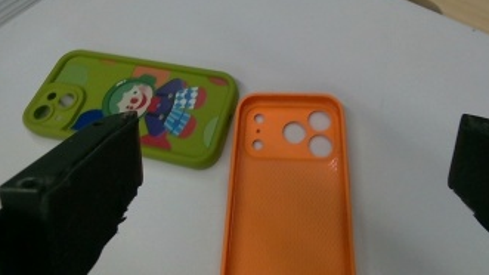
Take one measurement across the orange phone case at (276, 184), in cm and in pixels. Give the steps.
Physical size: about 7.6 cm
Edges: (229, 184), (349, 184)
Size in the image = 349 - 229 = 120 px
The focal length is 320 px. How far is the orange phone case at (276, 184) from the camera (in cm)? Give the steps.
Depth = focal length * physical size / size in the image = 320 * 7.6 / 120 = 20.3 cm
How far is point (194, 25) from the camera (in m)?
0.287
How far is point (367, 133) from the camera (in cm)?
22.3
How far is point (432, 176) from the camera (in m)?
0.205
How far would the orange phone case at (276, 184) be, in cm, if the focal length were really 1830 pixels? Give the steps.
Depth = focal length * physical size / size in the image = 1830 * 7.6 / 120 = 115.9 cm
